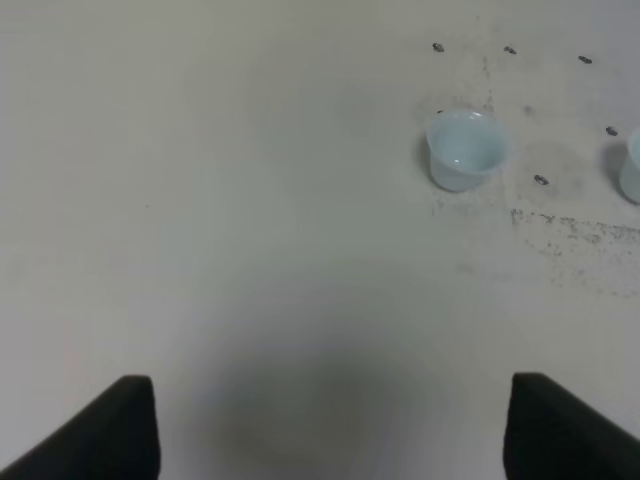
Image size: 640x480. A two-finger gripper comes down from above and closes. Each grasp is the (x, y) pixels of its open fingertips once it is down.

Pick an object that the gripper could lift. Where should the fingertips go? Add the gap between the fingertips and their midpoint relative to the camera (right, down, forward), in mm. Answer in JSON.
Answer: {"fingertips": [[408, 143], [512, 183]], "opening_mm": 83, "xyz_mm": [106, -56, 462]}

